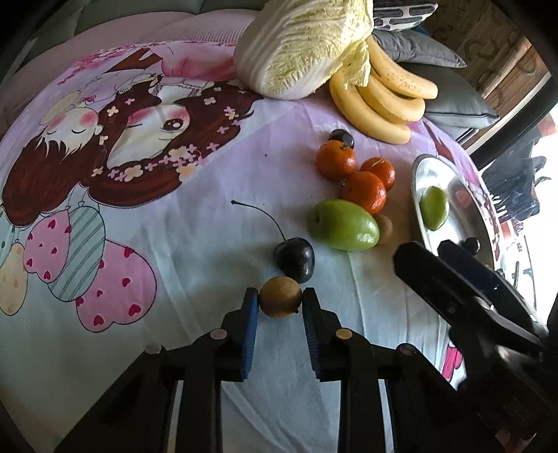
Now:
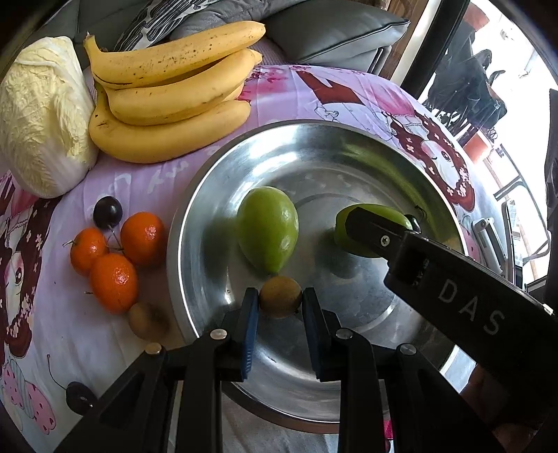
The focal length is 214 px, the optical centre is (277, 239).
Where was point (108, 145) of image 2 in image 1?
[345, 99]
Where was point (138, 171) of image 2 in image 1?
[352, 129]
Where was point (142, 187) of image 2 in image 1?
[359, 142]
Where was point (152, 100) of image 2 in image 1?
[388, 98]
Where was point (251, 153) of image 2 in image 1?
[426, 166]
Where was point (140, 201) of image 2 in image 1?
[359, 150]
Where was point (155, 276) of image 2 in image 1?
hidden
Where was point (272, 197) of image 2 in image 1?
[443, 194]
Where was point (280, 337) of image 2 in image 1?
hidden
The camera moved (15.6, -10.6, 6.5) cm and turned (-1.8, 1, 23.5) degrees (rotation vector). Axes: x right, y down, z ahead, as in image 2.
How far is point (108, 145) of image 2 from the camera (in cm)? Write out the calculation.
In image 1: (345, 99)
Lens distortion: too large to triangulate
Depth by eye: about 13.5 cm
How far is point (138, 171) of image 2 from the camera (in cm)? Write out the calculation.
In image 1: (352, 129)
Lens distortion: too large to triangulate
Depth by eye: about 16.2 cm
